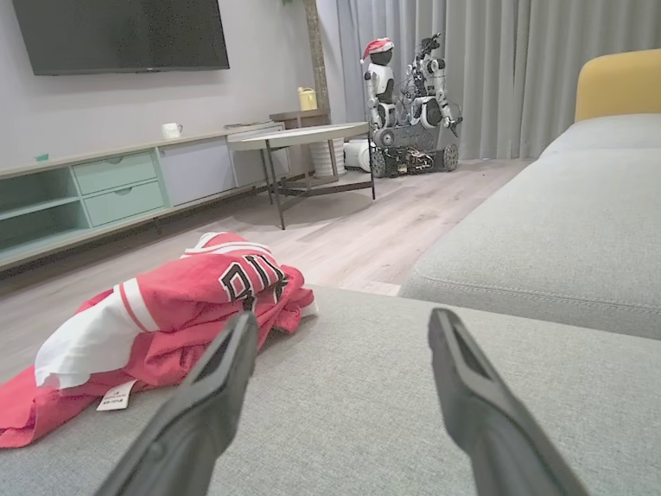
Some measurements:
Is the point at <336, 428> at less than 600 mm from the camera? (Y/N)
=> Y
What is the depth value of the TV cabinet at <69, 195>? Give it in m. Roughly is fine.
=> 2.00
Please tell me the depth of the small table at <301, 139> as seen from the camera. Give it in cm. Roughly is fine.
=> 215
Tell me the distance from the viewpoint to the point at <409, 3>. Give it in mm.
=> 3658
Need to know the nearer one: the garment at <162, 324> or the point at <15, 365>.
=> garment at <162, 324>
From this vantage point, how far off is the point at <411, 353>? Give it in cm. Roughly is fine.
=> 36
